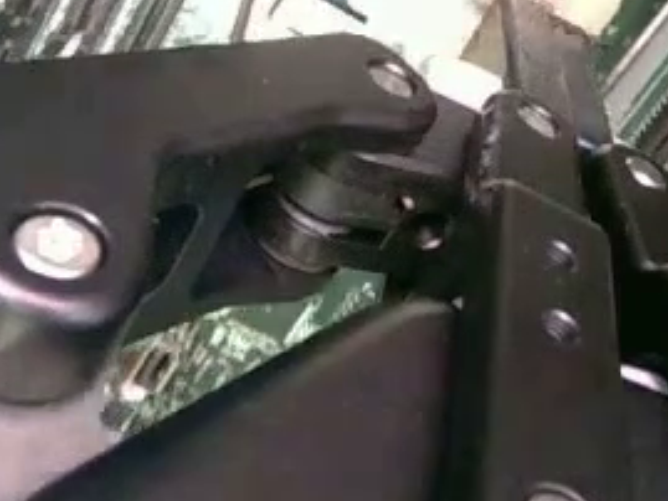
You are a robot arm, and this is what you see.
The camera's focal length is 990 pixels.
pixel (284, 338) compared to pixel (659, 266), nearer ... pixel (659, 266)
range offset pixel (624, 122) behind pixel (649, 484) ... 10.4 cm
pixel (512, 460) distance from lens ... 6.8 cm
